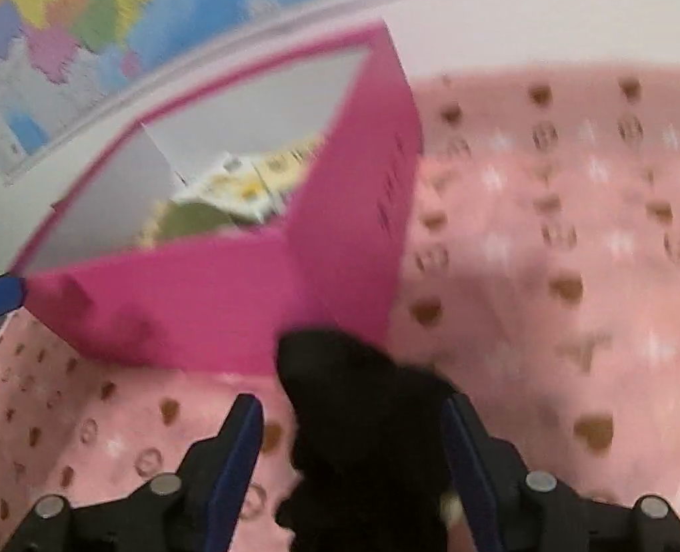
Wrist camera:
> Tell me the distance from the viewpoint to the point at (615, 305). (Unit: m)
Roughly 0.171 meters.
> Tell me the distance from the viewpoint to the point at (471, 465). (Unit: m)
Roughly 0.077 meters.
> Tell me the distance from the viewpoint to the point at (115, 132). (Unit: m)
Roughly 0.466 meters.
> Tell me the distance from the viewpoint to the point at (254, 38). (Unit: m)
Roughly 0.336 meters.
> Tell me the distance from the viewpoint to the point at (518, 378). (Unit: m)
Roughly 0.170 meters.
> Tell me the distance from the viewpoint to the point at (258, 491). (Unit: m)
Roughly 0.177 meters.
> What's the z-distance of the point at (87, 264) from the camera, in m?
Roughly 0.178 meters.
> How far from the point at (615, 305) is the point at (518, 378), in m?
Roughly 0.065 meters.
